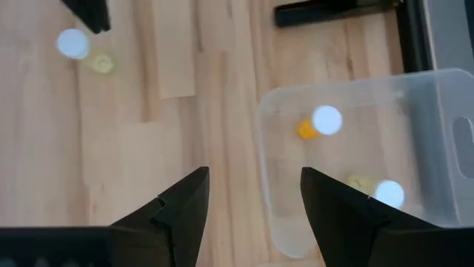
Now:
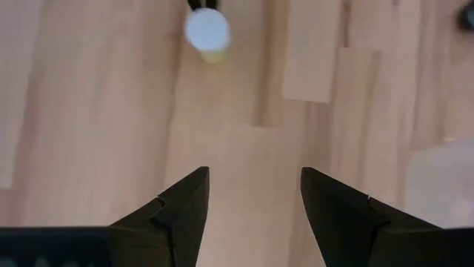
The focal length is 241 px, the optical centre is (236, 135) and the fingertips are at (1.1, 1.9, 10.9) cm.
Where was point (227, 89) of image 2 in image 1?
[118, 97]
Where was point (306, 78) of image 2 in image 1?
[176, 80]
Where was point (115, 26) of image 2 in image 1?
[21, 65]
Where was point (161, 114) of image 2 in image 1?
[72, 127]
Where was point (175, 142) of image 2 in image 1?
[87, 148]
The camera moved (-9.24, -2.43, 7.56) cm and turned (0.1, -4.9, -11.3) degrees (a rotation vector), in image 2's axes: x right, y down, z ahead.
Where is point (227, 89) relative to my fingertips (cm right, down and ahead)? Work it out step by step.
In image 1: (118, 97)
Lens distortion: small
With the camera's turn undone = (118, 97) rotated by (-0.1, 4.9, 11.3) degrees = (152, 79)
Disparity in x = 152 − 227 = -75 px
Pixels from centre = 152 − 236 = -84 px
Depth = (focal length × move right − pixels from centre × move ahead) ÷ disparity = (241 × (-9.24) − (-84) × 7.56) ÷ (-75) = (-2226.84 − (-635.04)) ÷ (-75) = -1591.8 ÷ (-75) = 21.2 cm
Right of the camera = (x − centre x) × depth ÷ focal length = (227 − 236) × 21.2 ÷ 241 = -0.8 cm
Down from the camera = (y − centre y) × depth ÷ focal length = (89 − 135) × 21.2 ÷ 241 = -4.0 cm
From the fingertips = (right, down, depth) − fingertips = (-0.8, -4.0, 21.2) − (1.1, 1.9, 10.9) = (-1.9, -5.9, 10.3) cm
Would the fingertips close on that exact spot? no
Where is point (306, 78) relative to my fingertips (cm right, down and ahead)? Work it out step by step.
In image 1: (176, 80)
Lens distortion: small
With the camera's turn undone = (176, 80) rotated by (-0.1, 4.9, 11.3) degrees = (209, 73)
Disparity in x = 209 − 306 = -97 px
Pixels from centre = 209 − 236 = -27 px
Depth = (focal length × move right − pixels from centre × move ahead) ÷ disparity = (241 × (-9.24) − (-27) × 7.56) ÷ (-97) = (-2226.84 − (-204.12)) ÷ (-97) = -2022.72 ÷ (-97) = 20.9 cm
Right of the camera = (x − centre x) × depth ÷ focal length = (306 − 236) × 20.9 ÷ 241 = 6.1 cm
Down from the camera = (y − centre y) × depth ÷ focal length = (78 − 135) × 20.9 ÷ 241 = -4.9 cm
From the fingertips = (right, down, depth) − fingertips = (6.1, -4.9, 20.9) − (1.1, 1.9, 10.9) = (5.0, -6.8, 10.0) cm
Would the fingertips close on that exact spot? no
